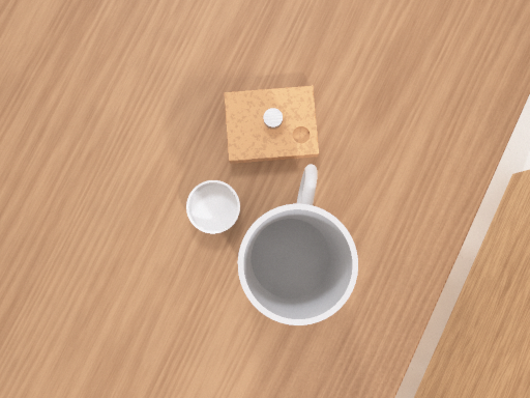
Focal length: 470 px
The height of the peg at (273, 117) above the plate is 1 cm.
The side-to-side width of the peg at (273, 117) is 2 cm.
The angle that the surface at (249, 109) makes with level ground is 0°.
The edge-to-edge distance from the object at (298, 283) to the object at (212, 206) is 2 cm.
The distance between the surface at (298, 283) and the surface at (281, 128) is 16 cm.
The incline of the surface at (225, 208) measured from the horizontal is 0°.
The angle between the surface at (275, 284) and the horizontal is 0°.
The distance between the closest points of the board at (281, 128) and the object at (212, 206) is 2 cm.
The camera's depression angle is 85°.
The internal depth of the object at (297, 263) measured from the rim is 11 cm.
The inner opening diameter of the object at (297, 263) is 8 cm.
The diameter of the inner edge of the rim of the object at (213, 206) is 5 cm.
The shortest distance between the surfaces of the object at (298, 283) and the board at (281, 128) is 3 cm.
